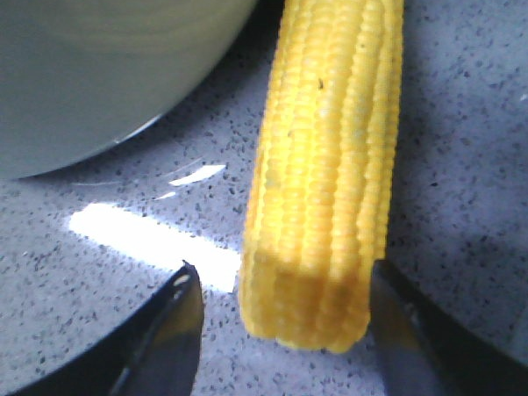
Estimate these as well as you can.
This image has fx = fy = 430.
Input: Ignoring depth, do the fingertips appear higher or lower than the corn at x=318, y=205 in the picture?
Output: lower
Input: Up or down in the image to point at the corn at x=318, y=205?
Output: up
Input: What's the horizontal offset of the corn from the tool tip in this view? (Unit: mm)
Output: 10 to the right
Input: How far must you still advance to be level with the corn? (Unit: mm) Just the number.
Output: 22
